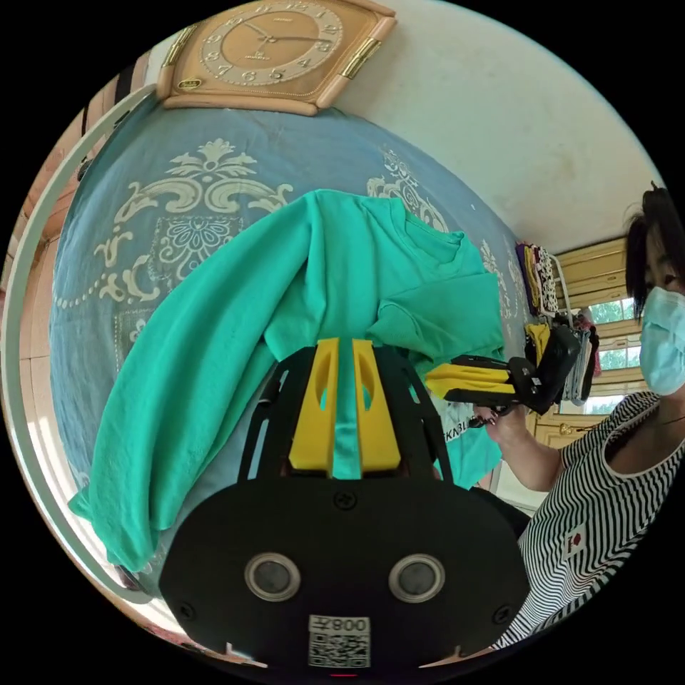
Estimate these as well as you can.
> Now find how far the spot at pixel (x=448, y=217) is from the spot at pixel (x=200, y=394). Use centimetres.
Straight line: 70.6cm.
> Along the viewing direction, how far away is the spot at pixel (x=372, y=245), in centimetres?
About 30.0cm.
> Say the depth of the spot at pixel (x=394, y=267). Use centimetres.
It's roughly 33.9cm from the lens.
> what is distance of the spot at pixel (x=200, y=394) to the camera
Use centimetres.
The depth is 16.9cm.
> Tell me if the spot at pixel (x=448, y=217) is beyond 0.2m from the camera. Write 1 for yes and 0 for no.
1
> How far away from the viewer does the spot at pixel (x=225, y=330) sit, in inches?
Estimated at 7.3in.
